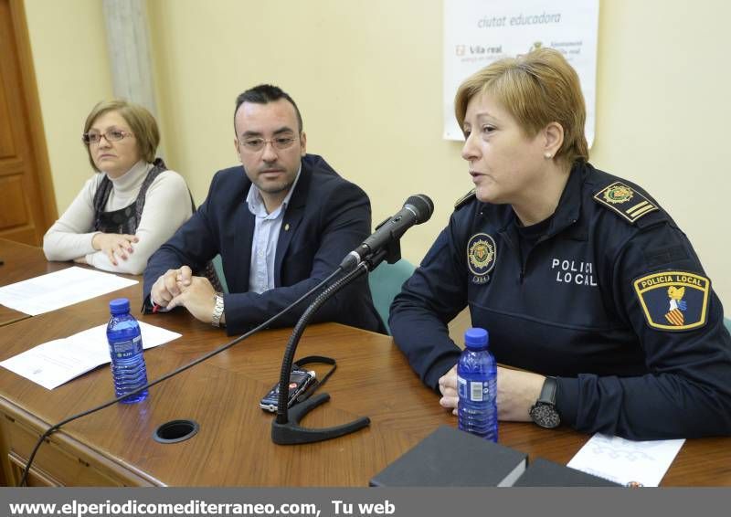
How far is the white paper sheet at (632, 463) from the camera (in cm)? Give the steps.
Opposite edges: (572, 457), (671, 463)
Real size across the view: about 16.8 cm
Size in the image = sqrt((671 - 572)^2 + (463 - 457)^2) = 99 px
Focal length: about 630 px
Distance from the camera = focal length * real size / size in the image = 630 * 16.8 / 99 = 106.9 cm
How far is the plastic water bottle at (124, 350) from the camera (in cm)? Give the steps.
Opposite edges: (118, 298), (132, 403)
Real size across the view: about 22.6 cm
Size in the image = sqrt((132 - 118)^2 + (403 - 298)^2) = 106 px
Distance from the camera = focal length * real size / size in the image = 630 * 22.6 / 106 = 134.3 cm
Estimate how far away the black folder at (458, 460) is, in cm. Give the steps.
Opposite edges: (382, 469), (525, 469)
Real size across the view: about 20.6 cm
Size in the image = 525 - 382 = 143 px
Distance from the camera = focal length * real size / size in the image = 630 * 20.6 / 143 = 90.8 cm
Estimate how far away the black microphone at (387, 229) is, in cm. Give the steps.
Opposite edges: (344, 271), (426, 194)
Real size across the view: about 21.0 cm
Size in the image = sqrt((426 - 344)^2 + (271 - 194)^2) = 112 px
Distance from the camera = focal length * real size / size in the image = 630 * 21.0 / 112 = 118.1 cm
